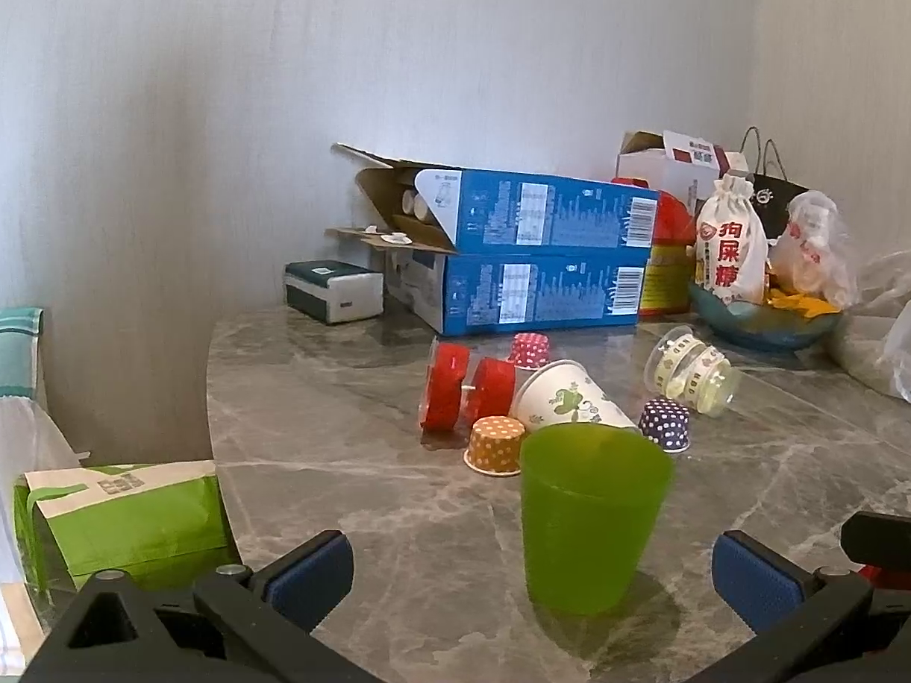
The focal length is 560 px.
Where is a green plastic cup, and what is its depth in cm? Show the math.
Pixel: (620, 470)
Opposite edges: (596, 424), (596, 613)
Apparent size = 613 - 424 = 189 px
Actual size ≈ 9.7 cm
Distance = focal length × actual size / apparent size = 560 × 9.7 / 189 = 28.7 cm
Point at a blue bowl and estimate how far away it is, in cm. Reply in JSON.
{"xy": [756, 328], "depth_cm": 70.6}
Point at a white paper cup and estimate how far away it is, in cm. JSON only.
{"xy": [562, 392], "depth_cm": 38.9}
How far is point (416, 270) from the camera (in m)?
0.701
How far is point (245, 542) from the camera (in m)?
0.291
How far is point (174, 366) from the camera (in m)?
0.708
